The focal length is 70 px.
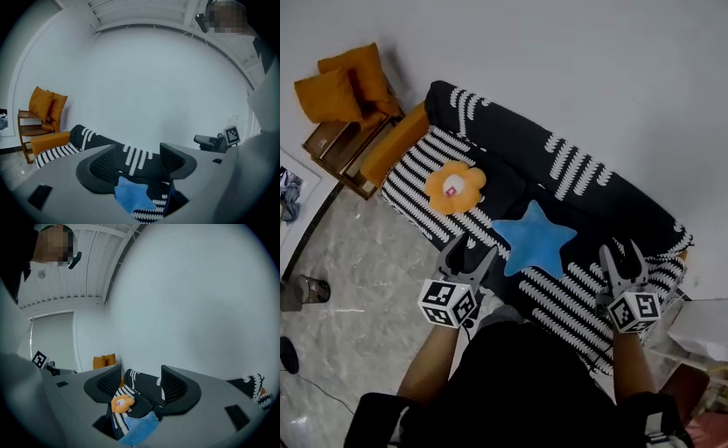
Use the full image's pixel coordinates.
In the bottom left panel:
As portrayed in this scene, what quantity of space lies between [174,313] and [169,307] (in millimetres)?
60

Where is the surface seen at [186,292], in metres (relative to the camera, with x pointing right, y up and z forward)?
(0.279, 0.260, 0.320)

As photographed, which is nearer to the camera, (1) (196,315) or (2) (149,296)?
(1) (196,315)

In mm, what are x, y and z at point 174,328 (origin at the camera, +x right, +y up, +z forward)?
(230, 47, 424)

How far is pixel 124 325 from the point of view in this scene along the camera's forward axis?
1.070 m

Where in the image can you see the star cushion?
[138, 430]

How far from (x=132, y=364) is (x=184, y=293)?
1.117 meters

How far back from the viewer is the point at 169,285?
401 mm

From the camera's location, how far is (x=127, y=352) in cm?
111.2

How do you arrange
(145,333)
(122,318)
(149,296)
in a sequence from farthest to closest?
1. (122,318)
2. (145,333)
3. (149,296)

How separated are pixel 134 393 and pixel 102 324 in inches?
72.76

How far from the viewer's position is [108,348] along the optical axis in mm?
1691

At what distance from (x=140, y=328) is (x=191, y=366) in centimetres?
58.7

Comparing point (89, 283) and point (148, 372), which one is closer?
point (148, 372)

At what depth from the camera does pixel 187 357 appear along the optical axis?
0.365 meters

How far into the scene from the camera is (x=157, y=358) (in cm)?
58.7

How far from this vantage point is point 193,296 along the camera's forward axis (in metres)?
0.290

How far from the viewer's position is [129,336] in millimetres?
979
